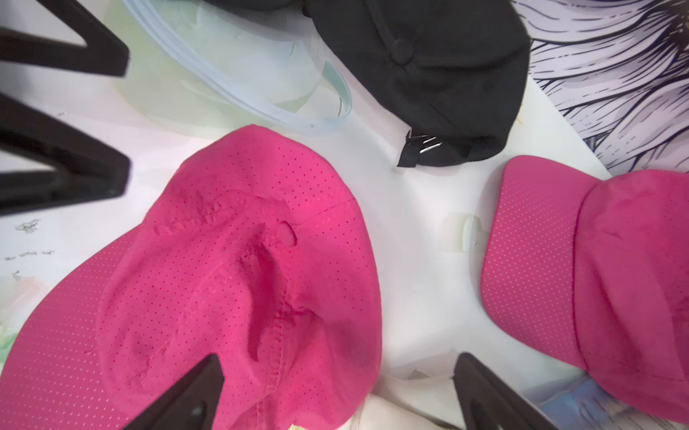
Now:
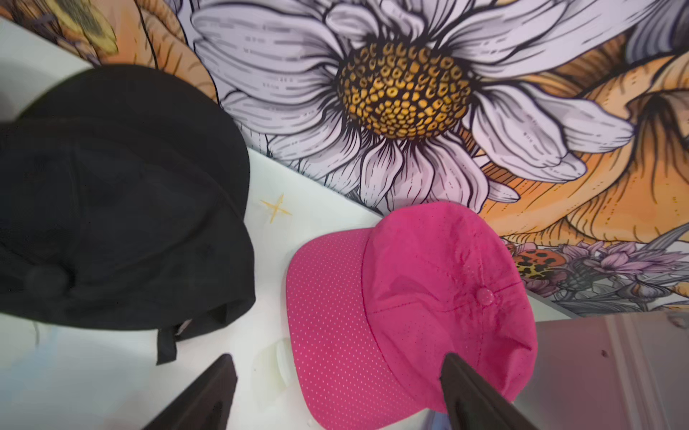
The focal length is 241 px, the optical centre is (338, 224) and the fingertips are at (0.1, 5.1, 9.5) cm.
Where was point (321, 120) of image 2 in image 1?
[631, 27]
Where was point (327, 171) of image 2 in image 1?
[577, 103]
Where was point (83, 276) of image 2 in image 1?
[416, 60]
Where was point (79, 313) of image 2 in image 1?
[399, 89]
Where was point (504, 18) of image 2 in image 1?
out of view
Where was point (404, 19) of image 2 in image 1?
out of view
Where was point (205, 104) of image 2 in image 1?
out of view
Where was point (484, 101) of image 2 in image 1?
out of view
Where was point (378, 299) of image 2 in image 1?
[599, 229]
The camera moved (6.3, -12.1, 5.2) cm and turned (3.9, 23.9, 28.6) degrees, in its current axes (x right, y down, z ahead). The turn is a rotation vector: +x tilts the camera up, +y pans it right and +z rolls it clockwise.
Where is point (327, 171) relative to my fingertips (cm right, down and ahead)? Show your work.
Same point in image 1: (577, 103)
Lens distortion: small
With the camera's turn undone = (577, 103) rotated by (-3.9, -23.9, -28.6) degrees = (371, 89)
Disparity in y = 89 - 171 = -82 px
Pixels from centre = 89 - 224 = -135 px
Depth = (focal length * move down - pixels from centre * move ahead) / disparity = (241 * (-12.1) - (-135) * 5.2) / (-82) = (-2916.1 - (-702)) / (-82) = -2214.1 / (-82) = 27.0 cm
Right of the camera ≈ -1.2 cm
Down from the camera ≈ -5.5 cm
Offset = (right, down, depth) - fingertips = (-1.2, -5.5, 27.0) - (0.1, 5.1, 9.5) = (-1.3, -10.6, 17.5) cm
If I closed now, would that point be between the fingertips? no
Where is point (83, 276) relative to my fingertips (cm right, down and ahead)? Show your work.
Same point in image 1: (416, 60)
Lens distortion: small, but non-square pixels can throw off triangulation
Depth ≈ 12.8 cm
Right of the camera ≈ -13.6 cm
Down from the camera ≈ 2.5 cm
Offset = (right, down, depth) - fingertips = (-13.6, 2.5, 12.8) - (0.1, 5.1, 9.5) = (-13.7, -2.6, 3.3) cm
If I closed now, would that point be between the fingertips? no
